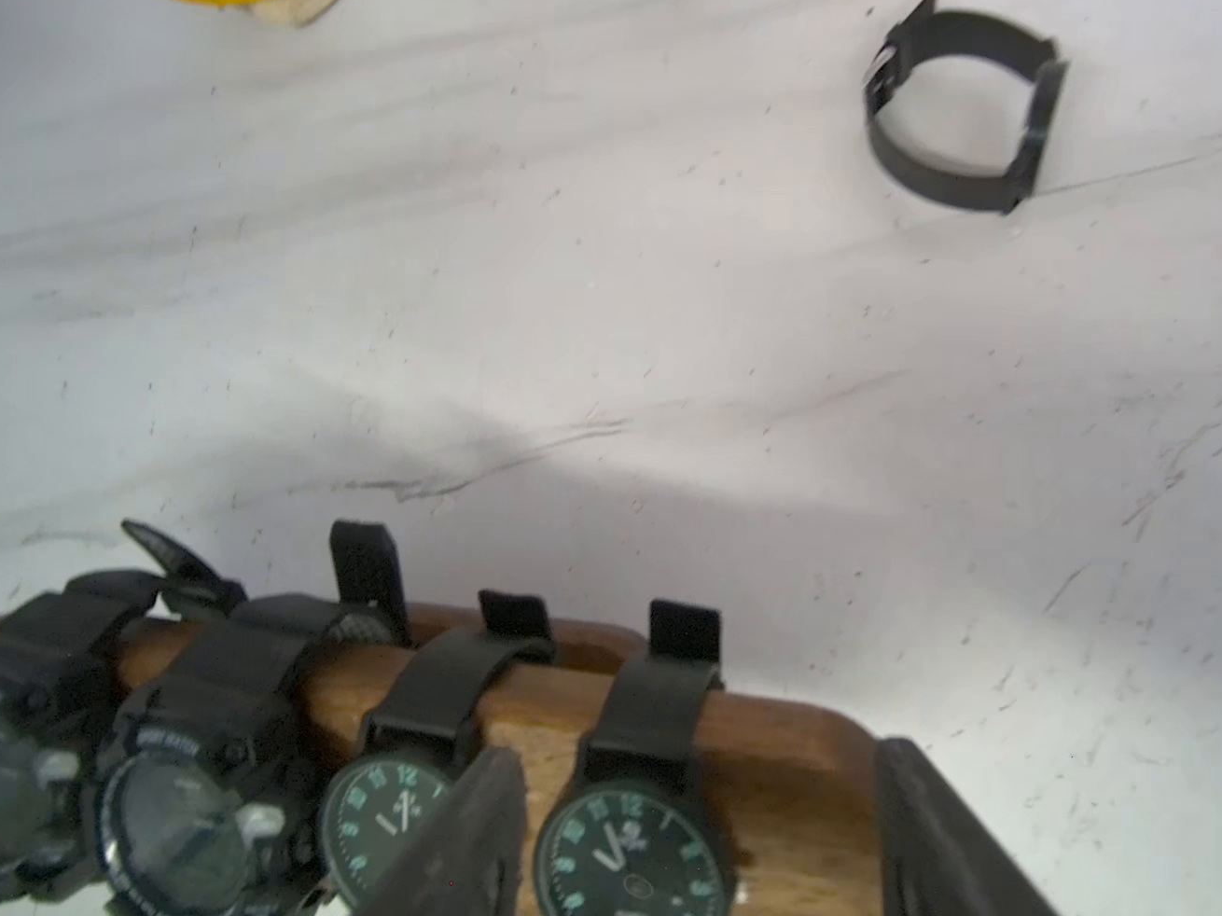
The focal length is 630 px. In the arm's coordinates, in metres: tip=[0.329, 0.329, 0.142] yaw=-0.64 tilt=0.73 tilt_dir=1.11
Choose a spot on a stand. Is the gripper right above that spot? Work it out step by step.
Stand: at (784, 745)
Where the gripper would land: (722, 727)
Gap right in the picture ~ 0.013 m
Gap up in the picture ~ -0.003 m
Picture right, in the arm's axes = (cos(yaw), sin(yaw)) = (cos(-0.64), sin(-0.64)) = (0.802, -0.597)
Picture up, in the arm's axes = (-sin(yaw), cos(yaw)) = (0.597, 0.802)
Move = gap right * picture right + gap up * picture up = 0.013 * (0.802, -0.597) + (-0.003) * (0.597, 0.802) = (0.009, -0.010) m
Target = tip + move = (0.329, 0.329) + (0.009, -0.010) = (0.338, 0.319) m
Distance to move = sqrt(0.009**2 + (-0.010)**2) = 0.013 m
Lined up (within 0.02 m)? 0.013 < 0.02, so yes
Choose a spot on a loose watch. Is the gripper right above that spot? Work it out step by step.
Loose watch: at (962, 111)
Where the gripper would land: (722, 727)
Gap right in the picture ~ 0.084 m
Gap up in the picture ~ 0.190 m
Picture right, in the arm's axes = (cos(yaw), sin(yaw)) = (cos(-0.64), sin(-0.64)) = (0.802, -0.597)
Picture up, in the arm's axes = (-sin(yaw), cos(yaw)) = (0.597, 0.802)
Move = gap right * picture right + gap up * picture up = 0.084 * (0.802, -0.597) + 0.190 * (0.597, 0.802) = (0.181, 0.102) m
Target = tip + move = (0.329, 0.329) + (0.181, 0.102) = (0.510, 0.431) m
Distance to move = sqrt(0.181**2 + 0.102**2) = 0.208 m
Lined up (within 0.02 m)? 0.208 >= 0.02, so no
